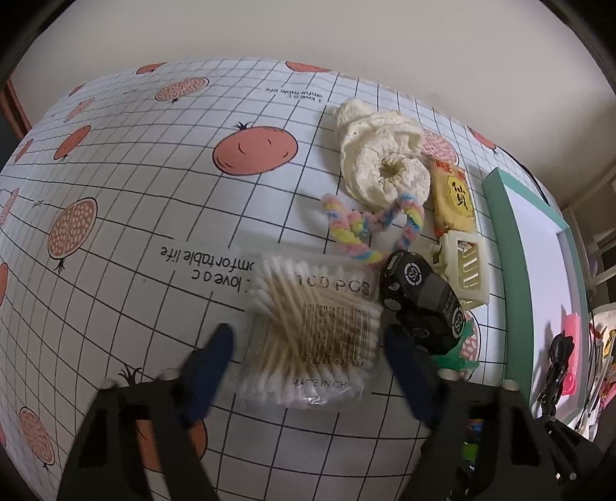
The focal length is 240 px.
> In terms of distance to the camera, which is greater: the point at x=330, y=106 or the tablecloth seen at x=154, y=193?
The point at x=330, y=106
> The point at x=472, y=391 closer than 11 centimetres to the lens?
Yep
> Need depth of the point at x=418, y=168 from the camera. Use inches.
6.3 inches
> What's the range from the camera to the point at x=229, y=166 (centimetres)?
16.4 centimetres
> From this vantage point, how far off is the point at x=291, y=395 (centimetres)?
9.4 centimetres
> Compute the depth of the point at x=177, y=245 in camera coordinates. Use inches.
5.4 inches
